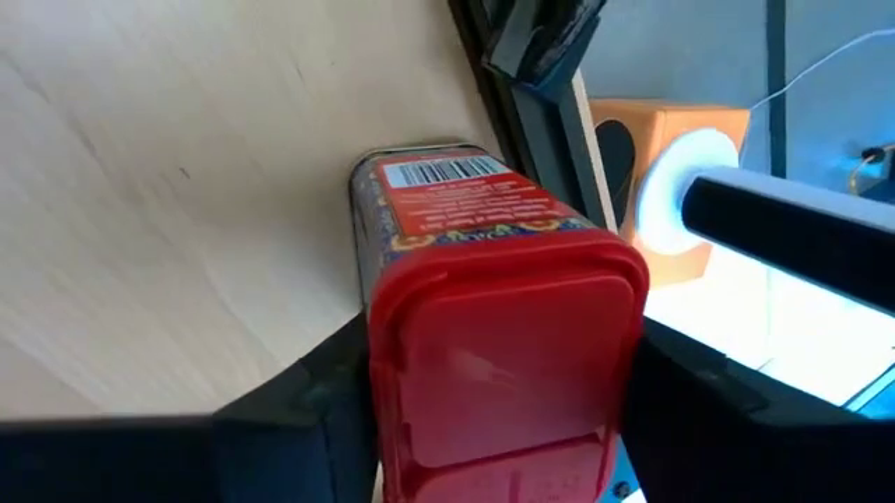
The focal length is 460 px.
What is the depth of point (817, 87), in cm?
152.9
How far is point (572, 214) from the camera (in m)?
0.089
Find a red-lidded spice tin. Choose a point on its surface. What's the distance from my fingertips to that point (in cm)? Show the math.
Where the fingertips would meet: pixel (491, 329), depth ≈ 10.9 cm
Red-lidded spice tin: pixel (483, 322), depth ≈ 7.2 cm
Ahead = object depth - fingertip depth = 7.2 - 10.9 = -3.7 cm
Right of the fingertips ≈ -0.5 cm
Down from the fingertips ≈ -0.7 cm
Straight-line distance = √(ahead² + right² + down²) = √((-3.7)² + (-0.5)² + (-0.7)²) = 3.8 cm
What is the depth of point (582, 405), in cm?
8.4
